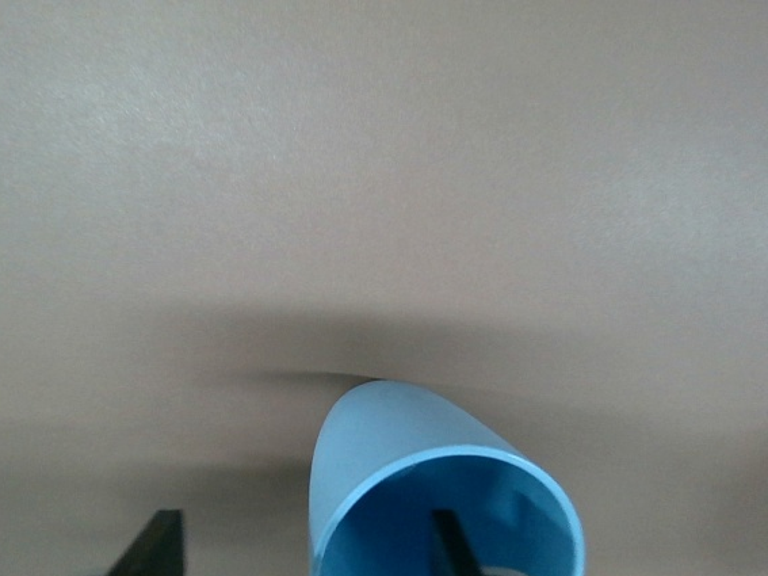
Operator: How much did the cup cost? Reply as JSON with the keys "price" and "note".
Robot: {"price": null, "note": "The photo doesn't show what the cup cost, so I can't tell."}
Operator: What is the distance between the camera and the smooth plastic blue cup @ (378, 569), in inches? Round it. Answer in a sentence.
Robot: The range from the camera to the smooth plastic blue cup @ (378, 569) is 8 inches.
Operator: Left or right of the claw is the smooth plastic blue cup @ (378, 569)? Answer in a sentence.
Robot: Measured against the claw, the smooth plastic blue cup @ (378, 569) lies right.
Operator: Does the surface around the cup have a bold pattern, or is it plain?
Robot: The surface is plain, with only a fine, slightly grainy look and some soft shadows.
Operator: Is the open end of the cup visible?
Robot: Yes, it is.
